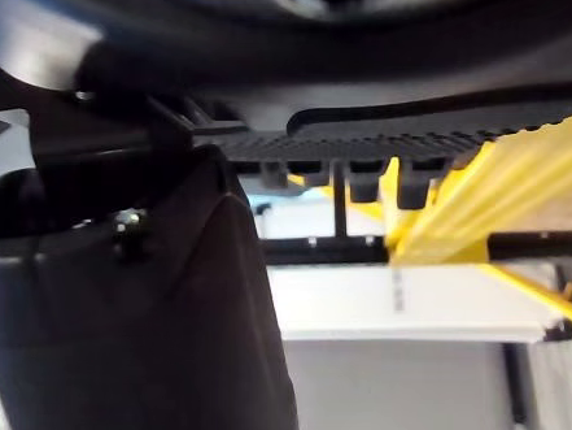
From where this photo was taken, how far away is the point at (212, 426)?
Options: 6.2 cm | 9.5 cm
6.2 cm
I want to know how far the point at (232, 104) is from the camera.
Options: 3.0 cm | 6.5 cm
6.5 cm
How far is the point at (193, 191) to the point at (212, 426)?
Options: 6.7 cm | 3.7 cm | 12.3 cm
3.7 cm
